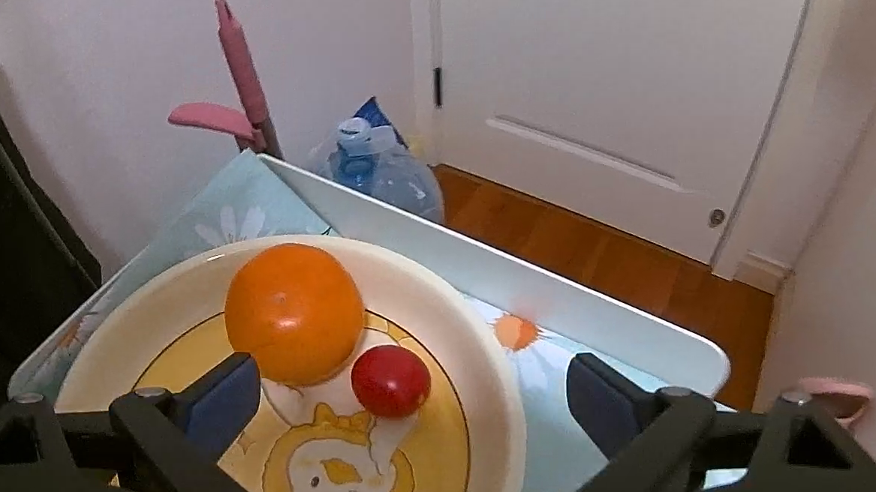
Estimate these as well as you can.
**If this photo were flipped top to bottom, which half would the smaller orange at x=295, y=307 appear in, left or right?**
left

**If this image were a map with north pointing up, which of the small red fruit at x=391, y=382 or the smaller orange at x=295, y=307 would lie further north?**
the smaller orange

